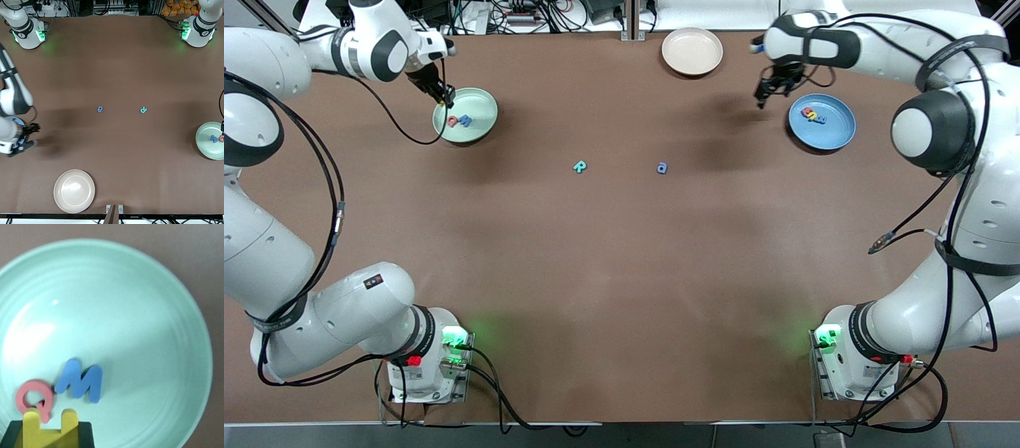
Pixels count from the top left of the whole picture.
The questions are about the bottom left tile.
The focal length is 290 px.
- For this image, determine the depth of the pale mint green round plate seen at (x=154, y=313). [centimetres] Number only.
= 24.0
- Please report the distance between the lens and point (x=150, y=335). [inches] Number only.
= 9.6
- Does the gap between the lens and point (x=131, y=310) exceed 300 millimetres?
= no
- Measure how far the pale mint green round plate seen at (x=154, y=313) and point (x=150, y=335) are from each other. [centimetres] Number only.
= 1.9
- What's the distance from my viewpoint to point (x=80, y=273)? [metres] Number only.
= 0.229
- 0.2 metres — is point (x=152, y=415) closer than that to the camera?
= no
